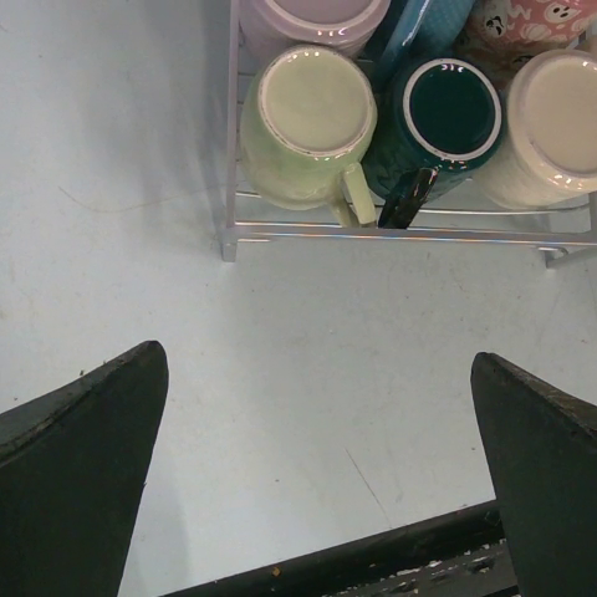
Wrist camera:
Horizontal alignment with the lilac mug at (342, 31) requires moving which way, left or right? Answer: Pretty sure it's right.
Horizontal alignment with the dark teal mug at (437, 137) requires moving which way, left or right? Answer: Pretty sure it's right.
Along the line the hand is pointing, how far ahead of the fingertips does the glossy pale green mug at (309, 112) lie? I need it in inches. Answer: 8.5 in along the approach axis.
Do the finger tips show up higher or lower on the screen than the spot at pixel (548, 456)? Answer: The finger tips are higher in the frame.
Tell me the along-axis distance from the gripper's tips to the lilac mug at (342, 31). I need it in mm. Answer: That'd be 266 mm.
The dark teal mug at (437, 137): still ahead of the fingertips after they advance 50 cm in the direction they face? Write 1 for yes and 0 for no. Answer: 0
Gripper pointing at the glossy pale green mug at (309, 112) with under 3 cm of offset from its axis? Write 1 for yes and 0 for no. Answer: 0
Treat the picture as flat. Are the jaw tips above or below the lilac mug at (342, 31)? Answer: The jaw tips appear below the lilac mug at (342, 31) in the picture.
